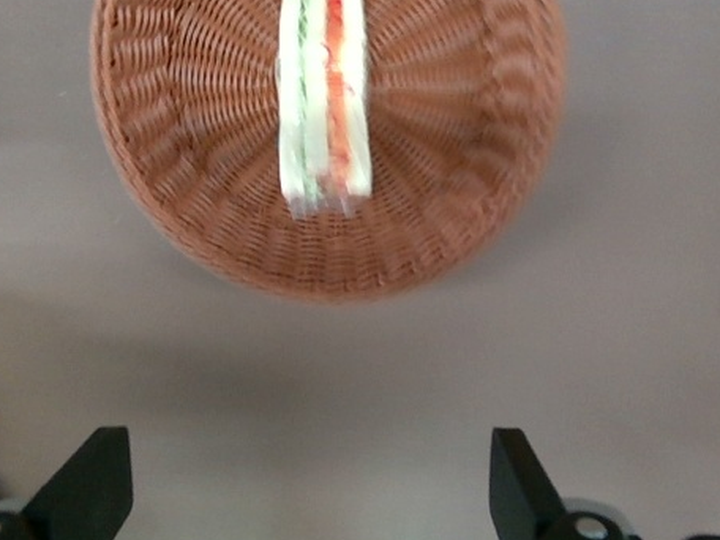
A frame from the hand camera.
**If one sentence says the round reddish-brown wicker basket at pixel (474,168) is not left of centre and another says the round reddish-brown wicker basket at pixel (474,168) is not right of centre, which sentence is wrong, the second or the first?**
the second

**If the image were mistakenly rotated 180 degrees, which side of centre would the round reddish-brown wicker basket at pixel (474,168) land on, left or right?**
left

